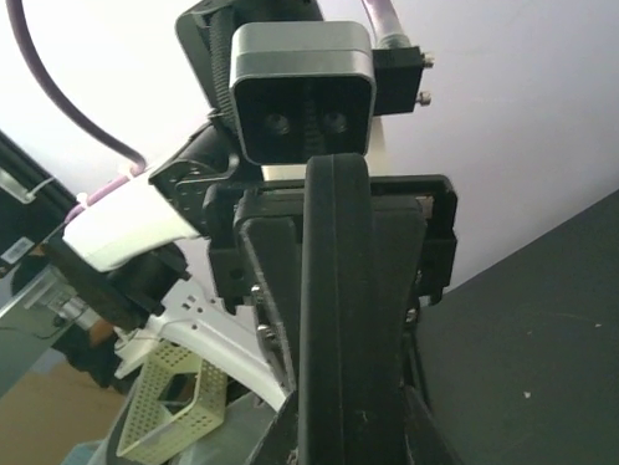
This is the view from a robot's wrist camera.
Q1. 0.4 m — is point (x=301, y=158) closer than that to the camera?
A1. Yes.

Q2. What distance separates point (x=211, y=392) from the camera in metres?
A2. About 0.950 m.

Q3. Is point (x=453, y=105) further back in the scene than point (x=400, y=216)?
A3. Yes.

